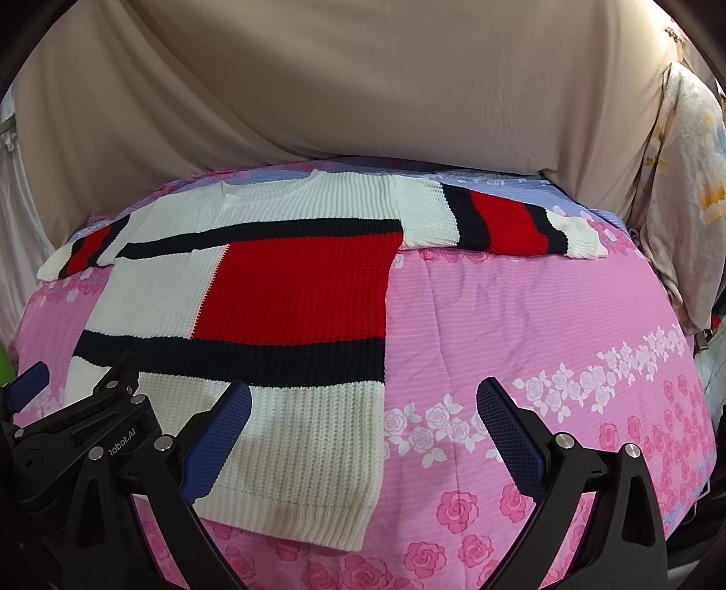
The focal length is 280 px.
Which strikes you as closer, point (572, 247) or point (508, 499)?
point (508, 499)

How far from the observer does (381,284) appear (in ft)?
1.00

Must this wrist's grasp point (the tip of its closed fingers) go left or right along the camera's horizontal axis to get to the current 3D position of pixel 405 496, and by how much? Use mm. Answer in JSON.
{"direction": "right", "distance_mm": 30}

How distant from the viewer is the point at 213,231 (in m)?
0.38

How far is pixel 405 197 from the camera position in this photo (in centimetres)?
42.7

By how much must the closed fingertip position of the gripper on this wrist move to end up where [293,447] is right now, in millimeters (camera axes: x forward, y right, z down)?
(66, -56, 75)

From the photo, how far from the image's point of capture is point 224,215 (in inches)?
16.31

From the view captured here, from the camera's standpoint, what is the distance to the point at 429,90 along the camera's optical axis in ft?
1.20

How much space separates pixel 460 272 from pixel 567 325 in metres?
0.15

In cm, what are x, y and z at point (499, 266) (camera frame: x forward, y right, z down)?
(34.3, 18.0, -5.1)

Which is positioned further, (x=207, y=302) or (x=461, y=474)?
(x=207, y=302)

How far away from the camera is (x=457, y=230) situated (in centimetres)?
36.4

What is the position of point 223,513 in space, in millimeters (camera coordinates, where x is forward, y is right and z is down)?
(152, -109, 162)

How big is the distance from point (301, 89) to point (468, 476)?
0.58 metres

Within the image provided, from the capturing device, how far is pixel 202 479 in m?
0.06

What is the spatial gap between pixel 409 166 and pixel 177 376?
0.57 metres

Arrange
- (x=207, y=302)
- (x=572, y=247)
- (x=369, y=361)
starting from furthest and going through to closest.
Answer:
(x=572, y=247) > (x=207, y=302) > (x=369, y=361)

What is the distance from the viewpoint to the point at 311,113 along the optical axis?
1.410 feet

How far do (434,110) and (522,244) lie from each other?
279 millimetres

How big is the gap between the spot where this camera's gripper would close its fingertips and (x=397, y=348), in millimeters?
136

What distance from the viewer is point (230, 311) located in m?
0.28

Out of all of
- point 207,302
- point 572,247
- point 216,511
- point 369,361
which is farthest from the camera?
point 572,247

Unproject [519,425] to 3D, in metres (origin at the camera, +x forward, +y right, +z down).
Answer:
(0.075, 0.051, 0.039)

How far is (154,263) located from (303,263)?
0.25 m

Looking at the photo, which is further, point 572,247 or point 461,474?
point 572,247

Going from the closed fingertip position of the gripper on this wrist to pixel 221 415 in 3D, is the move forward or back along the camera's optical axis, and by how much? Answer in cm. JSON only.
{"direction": "back", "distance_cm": 4.7}

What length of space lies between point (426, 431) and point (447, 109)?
496mm
